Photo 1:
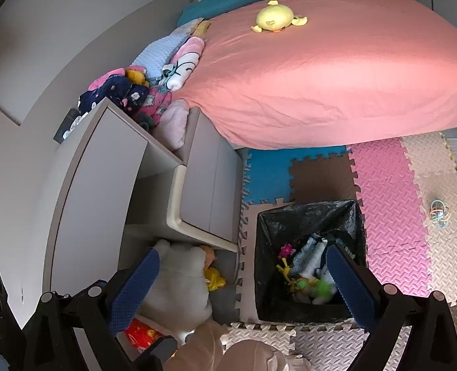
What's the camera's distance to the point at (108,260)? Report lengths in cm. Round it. 36 centimetres
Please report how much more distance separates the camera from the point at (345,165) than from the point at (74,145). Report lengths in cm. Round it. 45 centimetres
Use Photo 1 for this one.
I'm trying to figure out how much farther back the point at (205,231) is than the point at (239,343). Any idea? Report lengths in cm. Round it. 33 centimetres
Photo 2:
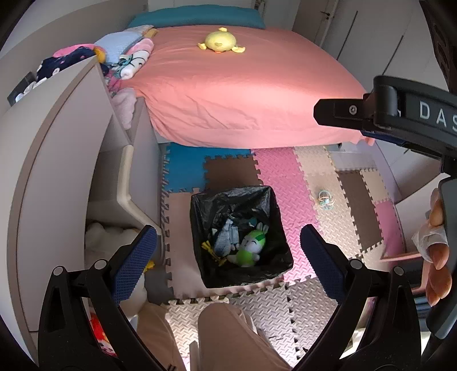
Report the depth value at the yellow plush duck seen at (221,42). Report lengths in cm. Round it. 76 centimetres
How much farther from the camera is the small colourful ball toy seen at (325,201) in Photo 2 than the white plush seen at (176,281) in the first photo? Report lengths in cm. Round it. 20 centimetres
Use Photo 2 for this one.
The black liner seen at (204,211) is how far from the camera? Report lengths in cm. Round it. 69 centimetres
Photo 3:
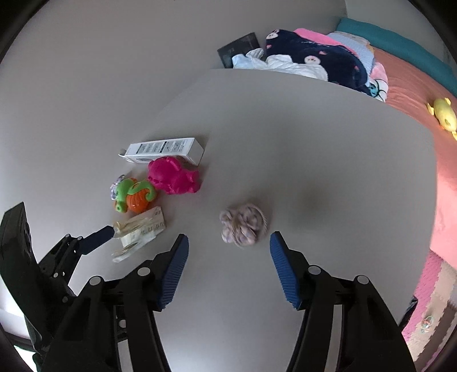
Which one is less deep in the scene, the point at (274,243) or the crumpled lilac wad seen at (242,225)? the point at (274,243)
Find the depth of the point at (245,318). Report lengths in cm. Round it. 12 centimetres
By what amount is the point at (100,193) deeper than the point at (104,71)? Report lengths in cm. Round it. 8 centimetres
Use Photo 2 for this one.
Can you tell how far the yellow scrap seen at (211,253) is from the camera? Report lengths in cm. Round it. 72 centimetres
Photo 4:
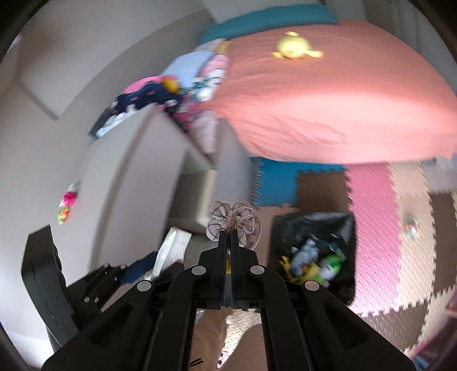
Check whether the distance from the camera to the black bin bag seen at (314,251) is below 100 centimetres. yep
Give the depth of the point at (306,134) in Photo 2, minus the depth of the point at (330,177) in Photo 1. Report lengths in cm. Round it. 16 centimetres
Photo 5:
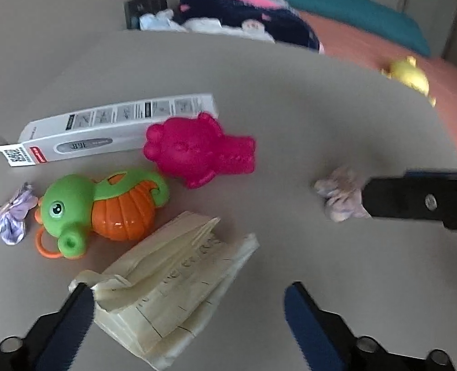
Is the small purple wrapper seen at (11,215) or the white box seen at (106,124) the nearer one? the small purple wrapper
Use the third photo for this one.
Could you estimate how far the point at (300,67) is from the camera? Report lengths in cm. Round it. 29 centimetres
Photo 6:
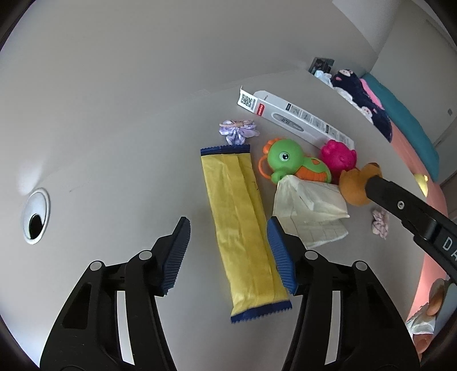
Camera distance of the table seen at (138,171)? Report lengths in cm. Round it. 15 centimetres
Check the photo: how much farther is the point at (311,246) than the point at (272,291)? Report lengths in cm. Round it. 3 centimetres
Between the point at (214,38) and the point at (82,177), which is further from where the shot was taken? the point at (214,38)
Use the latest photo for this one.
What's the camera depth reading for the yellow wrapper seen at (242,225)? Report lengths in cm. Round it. 13 centimetres
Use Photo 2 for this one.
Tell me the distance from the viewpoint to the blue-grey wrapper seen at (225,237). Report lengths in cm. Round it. 77 centimetres
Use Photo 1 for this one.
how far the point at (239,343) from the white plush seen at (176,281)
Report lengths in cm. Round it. 41 centimetres
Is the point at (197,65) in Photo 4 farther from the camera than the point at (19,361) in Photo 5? yep
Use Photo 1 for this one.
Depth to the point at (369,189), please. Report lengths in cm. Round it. 70 centimetres
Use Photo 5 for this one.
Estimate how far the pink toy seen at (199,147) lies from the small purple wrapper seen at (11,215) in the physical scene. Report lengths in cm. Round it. 12 centimetres
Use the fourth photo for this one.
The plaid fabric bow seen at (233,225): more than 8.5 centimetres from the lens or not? yep
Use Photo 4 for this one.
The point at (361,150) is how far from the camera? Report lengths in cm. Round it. 67 centimetres
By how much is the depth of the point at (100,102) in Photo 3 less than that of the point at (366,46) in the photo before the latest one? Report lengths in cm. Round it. 105 centimetres
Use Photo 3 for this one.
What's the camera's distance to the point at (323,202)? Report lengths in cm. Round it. 15 centimetres
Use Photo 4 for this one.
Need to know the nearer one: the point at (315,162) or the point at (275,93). the point at (275,93)
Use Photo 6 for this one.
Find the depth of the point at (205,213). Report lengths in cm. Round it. 14 centimetres
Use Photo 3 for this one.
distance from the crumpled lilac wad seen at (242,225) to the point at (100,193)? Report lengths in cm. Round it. 30 centimetres
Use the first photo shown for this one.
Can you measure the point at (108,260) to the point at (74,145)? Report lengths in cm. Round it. 26 centimetres
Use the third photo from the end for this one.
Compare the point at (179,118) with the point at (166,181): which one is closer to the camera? the point at (166,181)
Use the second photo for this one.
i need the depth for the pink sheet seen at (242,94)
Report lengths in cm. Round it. 72 centimetres
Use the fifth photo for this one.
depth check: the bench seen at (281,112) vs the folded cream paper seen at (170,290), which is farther the bench
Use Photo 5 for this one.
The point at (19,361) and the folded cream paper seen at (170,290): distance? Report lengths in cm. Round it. 7 centimetres
